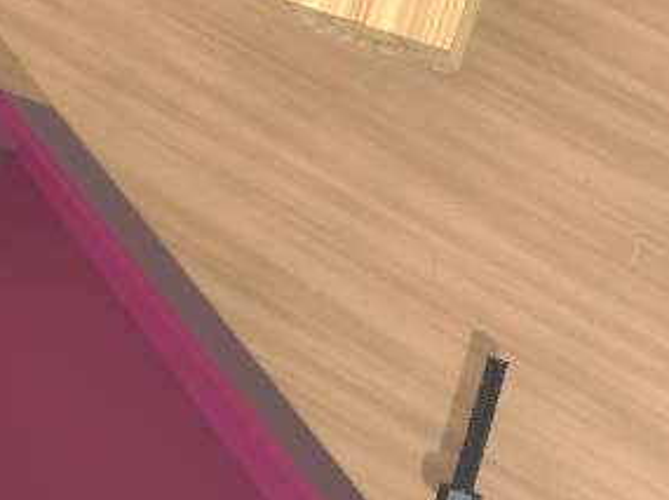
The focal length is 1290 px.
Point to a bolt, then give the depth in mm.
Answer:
(472, 447), 317 mm

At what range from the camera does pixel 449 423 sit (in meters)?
0.325

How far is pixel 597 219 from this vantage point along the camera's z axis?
32.1 cm

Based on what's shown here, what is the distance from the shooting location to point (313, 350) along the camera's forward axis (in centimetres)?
33.0

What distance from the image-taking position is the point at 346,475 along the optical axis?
0.329 m
